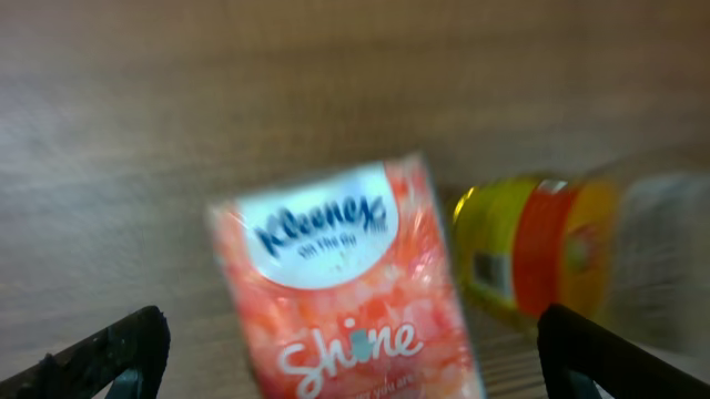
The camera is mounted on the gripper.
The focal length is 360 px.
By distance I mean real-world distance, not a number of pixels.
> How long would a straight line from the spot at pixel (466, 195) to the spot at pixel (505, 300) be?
approximately 8.0 centimetres
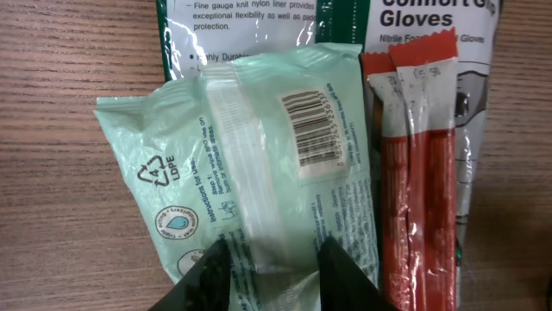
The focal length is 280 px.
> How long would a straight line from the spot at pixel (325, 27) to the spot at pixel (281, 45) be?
approximately 1.8 centimetres
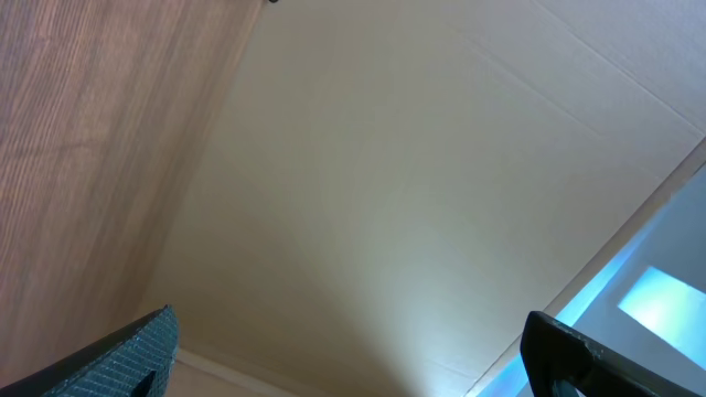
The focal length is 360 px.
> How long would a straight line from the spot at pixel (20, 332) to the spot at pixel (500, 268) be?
approximately 69.3 centimetres
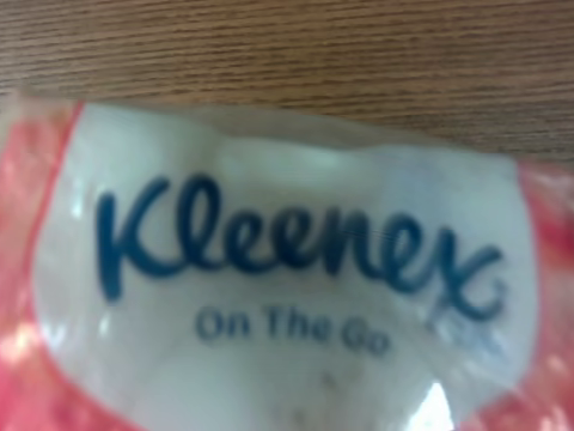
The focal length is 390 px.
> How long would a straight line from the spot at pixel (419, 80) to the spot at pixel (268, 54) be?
approximately 5.6 centimetres
